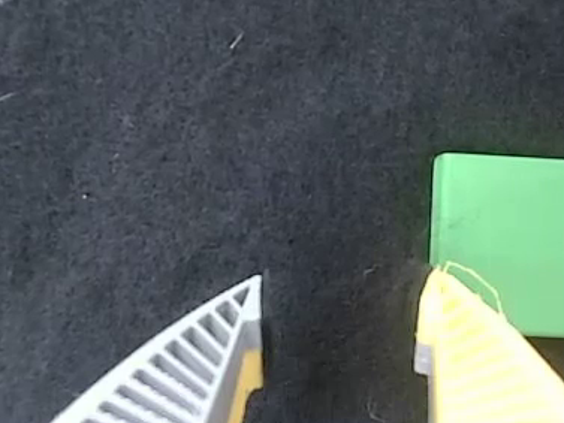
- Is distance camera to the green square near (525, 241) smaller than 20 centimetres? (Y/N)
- Y
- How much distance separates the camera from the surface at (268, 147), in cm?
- Somewhere near 13.8 centimetres.
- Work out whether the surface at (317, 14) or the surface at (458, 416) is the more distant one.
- That's the surface at (317, 14).
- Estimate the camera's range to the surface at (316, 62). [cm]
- About 13.8 centimetres from the camera.
